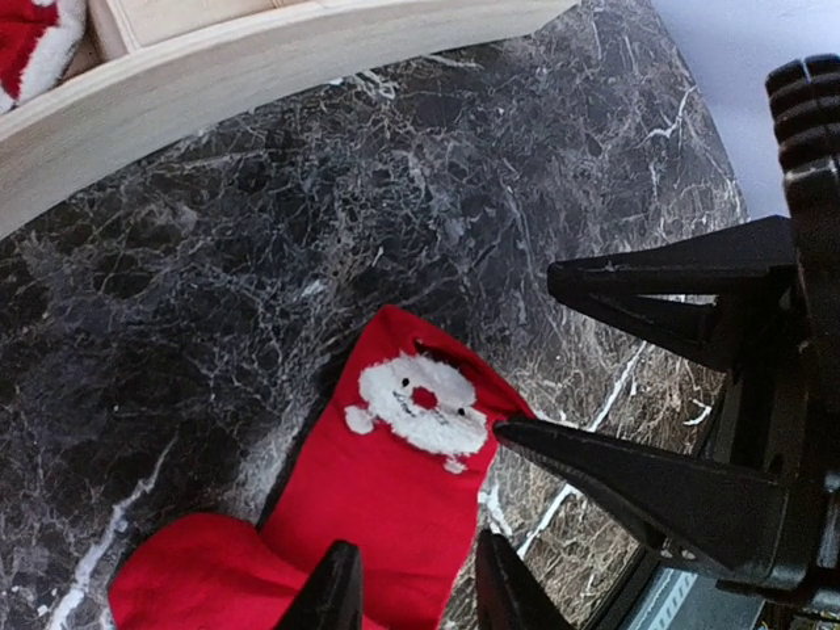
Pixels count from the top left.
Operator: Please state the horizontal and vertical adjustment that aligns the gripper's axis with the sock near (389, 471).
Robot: 0.009m to the left, 0.031m down.
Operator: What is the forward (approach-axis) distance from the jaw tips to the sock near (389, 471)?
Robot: About 0.060m.
